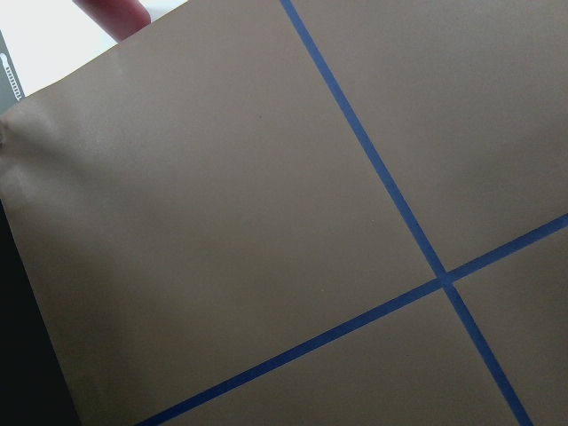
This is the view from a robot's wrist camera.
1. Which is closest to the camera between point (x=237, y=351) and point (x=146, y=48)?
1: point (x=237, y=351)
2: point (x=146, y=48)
1: point (x=237, y=351)
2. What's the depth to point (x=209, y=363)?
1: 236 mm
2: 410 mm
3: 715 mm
2: 410 mm
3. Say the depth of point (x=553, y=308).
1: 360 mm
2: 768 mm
1: 360 mm
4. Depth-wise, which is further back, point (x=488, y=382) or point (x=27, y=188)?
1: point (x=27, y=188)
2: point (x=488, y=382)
1: point (x=27, y=188)
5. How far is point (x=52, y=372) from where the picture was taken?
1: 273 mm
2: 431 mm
2: 431 mm
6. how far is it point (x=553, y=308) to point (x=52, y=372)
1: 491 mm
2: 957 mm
1: 491 mm
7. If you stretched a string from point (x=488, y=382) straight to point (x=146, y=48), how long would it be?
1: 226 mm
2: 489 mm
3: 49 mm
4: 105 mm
2: 489 mm
